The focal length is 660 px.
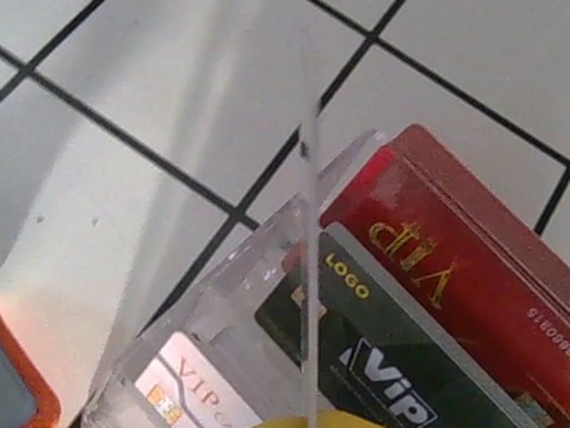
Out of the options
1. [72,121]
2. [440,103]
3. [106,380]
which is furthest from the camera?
[440,103]

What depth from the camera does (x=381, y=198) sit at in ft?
0.60

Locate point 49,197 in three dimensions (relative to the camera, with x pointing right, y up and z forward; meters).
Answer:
(-0.085, 0.006, 0.239)

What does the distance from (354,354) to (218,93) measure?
0.12 m

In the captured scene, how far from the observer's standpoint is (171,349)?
0.589 ft

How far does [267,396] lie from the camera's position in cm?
17.7

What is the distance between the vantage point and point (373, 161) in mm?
180

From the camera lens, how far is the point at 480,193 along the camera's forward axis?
17.8 centimetres

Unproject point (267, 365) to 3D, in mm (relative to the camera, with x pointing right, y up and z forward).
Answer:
(-5, -42, 183)

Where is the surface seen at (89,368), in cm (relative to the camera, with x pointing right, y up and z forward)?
(-6.5, -5.1, 22.1)

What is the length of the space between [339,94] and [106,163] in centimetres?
9.6

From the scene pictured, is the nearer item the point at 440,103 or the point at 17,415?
the point at 17,415

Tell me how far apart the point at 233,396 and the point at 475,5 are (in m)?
0.21

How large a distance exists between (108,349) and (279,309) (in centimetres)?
7.2

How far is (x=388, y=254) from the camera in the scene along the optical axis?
0.609ft

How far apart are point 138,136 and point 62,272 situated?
58mm

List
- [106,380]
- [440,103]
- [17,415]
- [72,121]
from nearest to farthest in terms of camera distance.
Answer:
1. [17,415]
2. [106,380]
3. [72,121]
4. [440,103]

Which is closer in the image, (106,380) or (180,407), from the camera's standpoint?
(180,407)

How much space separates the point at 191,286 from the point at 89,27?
0.375ft

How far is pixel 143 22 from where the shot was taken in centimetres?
27.0

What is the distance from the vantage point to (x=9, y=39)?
25.9 centimetres

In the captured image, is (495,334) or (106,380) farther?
(106,380)

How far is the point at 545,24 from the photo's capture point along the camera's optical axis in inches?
11.70
